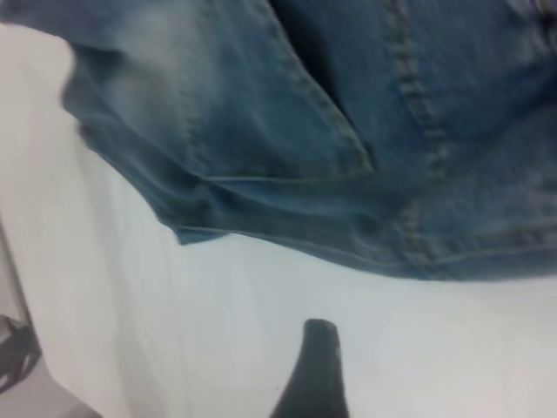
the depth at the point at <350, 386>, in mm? 358 millimeters.
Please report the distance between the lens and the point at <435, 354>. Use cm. That's 29 centimeters.
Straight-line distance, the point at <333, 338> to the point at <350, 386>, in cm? I get 26 centimeters.
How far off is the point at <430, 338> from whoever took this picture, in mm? Somewhere near 294 millimeters.
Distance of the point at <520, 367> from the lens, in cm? About 26 centimeters.
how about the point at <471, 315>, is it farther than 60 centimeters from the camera no
